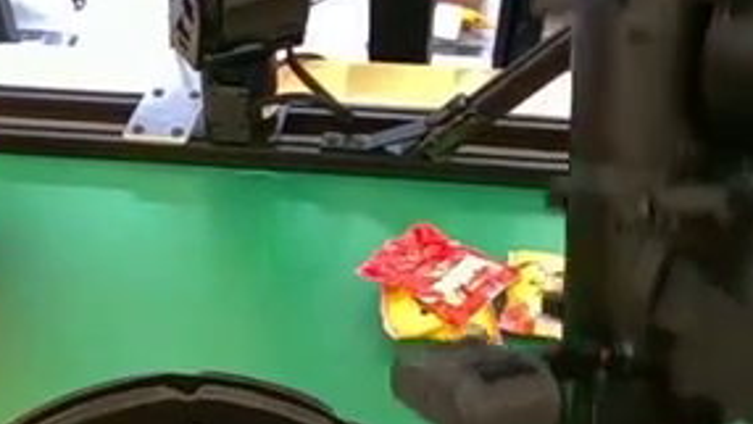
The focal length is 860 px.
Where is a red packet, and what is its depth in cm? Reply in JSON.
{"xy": [451, 277], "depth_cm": 51.0}
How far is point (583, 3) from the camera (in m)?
0.257
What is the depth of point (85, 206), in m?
0.601
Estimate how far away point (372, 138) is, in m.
0.624
